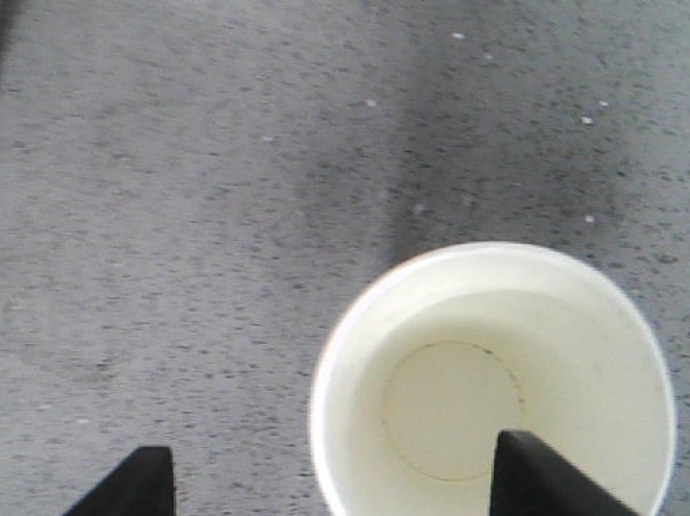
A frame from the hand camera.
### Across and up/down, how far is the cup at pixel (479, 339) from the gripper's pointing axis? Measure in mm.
60 millimeters to the right, 41 millimeters down.

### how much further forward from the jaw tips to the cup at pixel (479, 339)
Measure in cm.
Approximately 14.9 centimeters.

